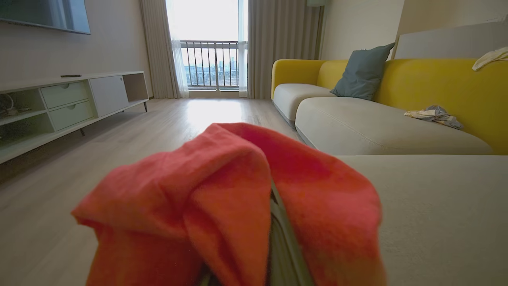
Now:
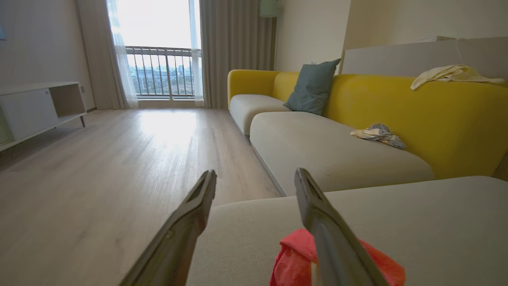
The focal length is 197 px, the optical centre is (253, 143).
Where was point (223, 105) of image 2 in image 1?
[265, 96]
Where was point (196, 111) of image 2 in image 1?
[240, 100]
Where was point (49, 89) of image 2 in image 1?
[122, 76]
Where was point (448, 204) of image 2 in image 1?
[504, 169]
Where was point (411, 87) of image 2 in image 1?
[472, 68]
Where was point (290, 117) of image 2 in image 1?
[338, 101]
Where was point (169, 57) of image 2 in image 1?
[217, 50]
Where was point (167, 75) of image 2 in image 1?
[215, 67]
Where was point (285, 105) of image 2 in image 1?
[332, 91]
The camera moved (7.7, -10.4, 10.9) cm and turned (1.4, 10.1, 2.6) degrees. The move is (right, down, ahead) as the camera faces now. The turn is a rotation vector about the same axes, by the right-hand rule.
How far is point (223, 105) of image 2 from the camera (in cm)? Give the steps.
In image 1: (265, 96)
Lens distortion: small
With the camera's turn undone = (265, 96) rotated by (-1.4, -10.1, -2.6) degrees = (228, 101)
Shift in x = 228 - 223 = 5 px, too small to triangulate
Depth ≈ 361.0 cm
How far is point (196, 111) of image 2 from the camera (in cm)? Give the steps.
In image 1: (240, 100)
Lens distortion: small
With the camera's turn undone = (240, 100) rotated by (-1.4, -10.1, -2.6) degrees = (203, 105)
Shift in x = 203 - 196 = 7 px, too small to triangulate
Depth ≈ 314.1 cm
